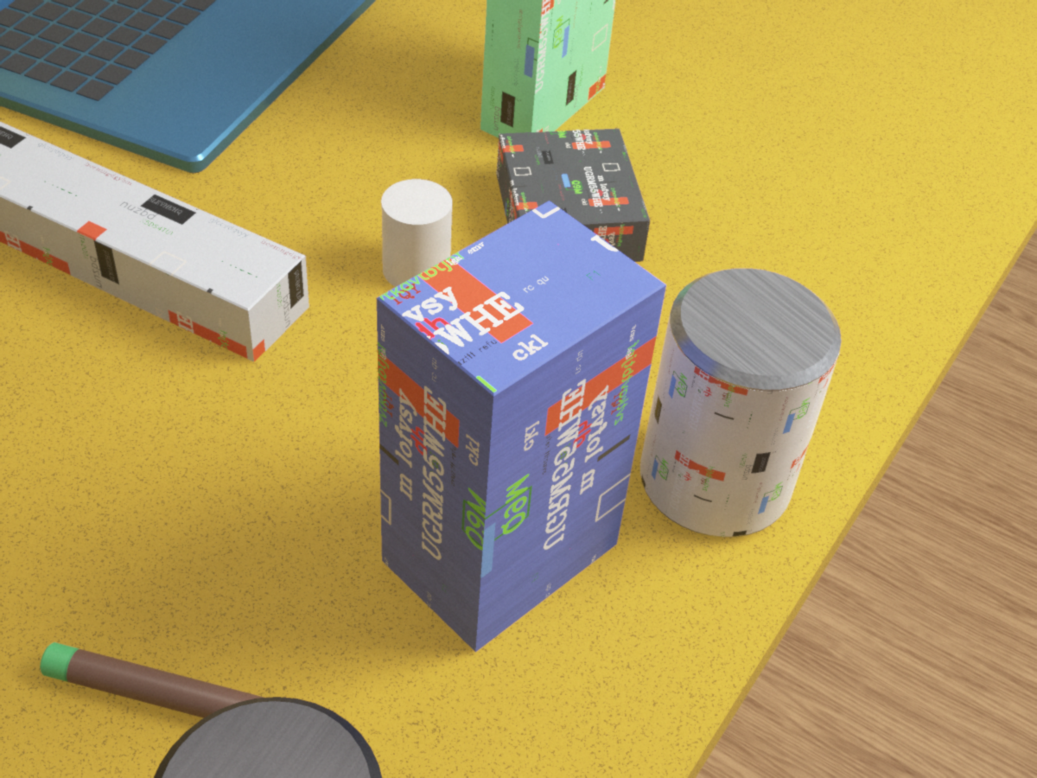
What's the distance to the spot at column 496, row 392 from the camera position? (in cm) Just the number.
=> 47.0
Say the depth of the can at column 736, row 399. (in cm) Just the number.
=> 56.9
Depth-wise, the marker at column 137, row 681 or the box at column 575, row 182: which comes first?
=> marker
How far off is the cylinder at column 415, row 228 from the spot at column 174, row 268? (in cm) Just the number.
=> 12.4
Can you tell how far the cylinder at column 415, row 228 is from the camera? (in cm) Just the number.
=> 71.0
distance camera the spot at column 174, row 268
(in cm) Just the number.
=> 68.8
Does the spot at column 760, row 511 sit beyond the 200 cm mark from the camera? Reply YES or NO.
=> NO
